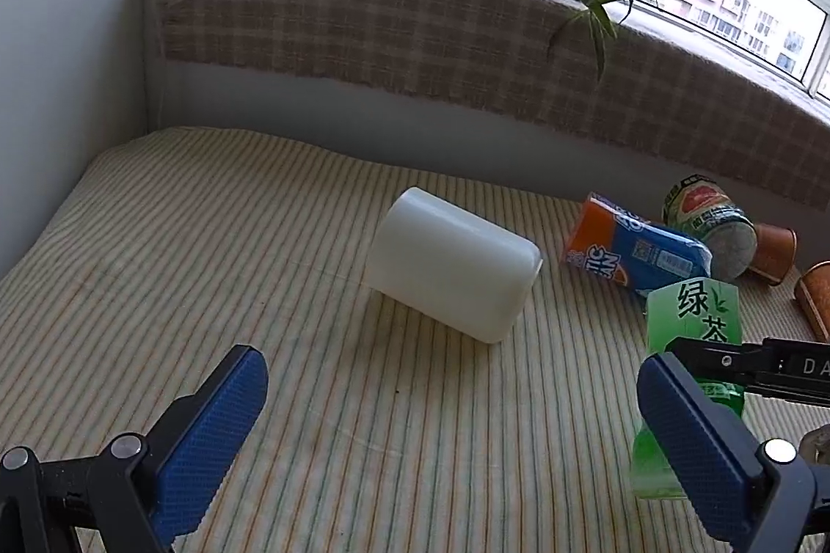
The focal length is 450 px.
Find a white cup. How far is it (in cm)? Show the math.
Pixel: (454, 276)
Endpoints: (376, 229), (526, 301)
Span in pixels = sqrt((526 - 376)^2 + (301 - 229)^2) = 166 px
Actual span ≈ 9.9 cm
Depth = focal length * actual span / span in pixels = 450 * 9.9 / 166 = 26.8 cm
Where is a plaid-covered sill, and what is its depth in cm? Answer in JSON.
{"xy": [447, 34], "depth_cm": 42.2}
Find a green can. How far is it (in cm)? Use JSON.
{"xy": [715, 224], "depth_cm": 37.5}
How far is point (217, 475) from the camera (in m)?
0.077
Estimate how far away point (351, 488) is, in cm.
19.8
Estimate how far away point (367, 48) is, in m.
0.432
